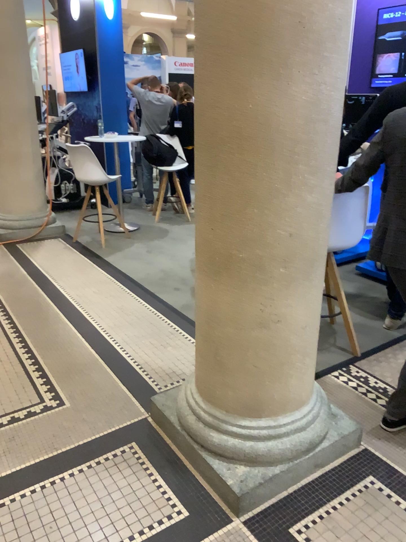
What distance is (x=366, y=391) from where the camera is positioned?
97.0 inches

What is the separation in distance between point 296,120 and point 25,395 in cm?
199

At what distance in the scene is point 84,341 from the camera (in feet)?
9.92

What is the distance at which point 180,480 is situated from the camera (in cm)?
189

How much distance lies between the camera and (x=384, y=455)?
2.03m

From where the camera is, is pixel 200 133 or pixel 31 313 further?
pixel 31 313

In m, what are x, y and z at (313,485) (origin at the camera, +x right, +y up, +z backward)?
(0.45, -0.89, -1.87)

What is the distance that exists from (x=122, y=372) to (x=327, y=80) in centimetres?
191

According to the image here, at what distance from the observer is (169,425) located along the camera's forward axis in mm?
2141

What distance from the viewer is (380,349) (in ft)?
9.32

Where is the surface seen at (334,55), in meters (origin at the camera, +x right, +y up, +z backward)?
(0.43, 0.70, -1.48)

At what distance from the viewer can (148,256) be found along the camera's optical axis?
4.63 meters

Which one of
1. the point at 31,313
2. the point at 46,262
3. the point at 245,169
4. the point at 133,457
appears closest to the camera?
the point at 245,169

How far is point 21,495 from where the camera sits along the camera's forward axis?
1.84 meters

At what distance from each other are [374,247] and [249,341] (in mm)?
728

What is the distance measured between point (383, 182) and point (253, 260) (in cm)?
75

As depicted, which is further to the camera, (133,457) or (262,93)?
(133,457)

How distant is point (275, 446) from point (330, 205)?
98 centimetres

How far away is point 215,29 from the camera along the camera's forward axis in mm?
1430

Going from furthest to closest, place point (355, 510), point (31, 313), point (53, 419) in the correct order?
point (31, 313) → point (53, 419) → point (355, 510)

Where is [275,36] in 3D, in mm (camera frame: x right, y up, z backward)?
(215, 704, -1367)

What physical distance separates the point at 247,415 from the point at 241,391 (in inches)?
4.6

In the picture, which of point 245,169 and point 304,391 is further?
point 304,391
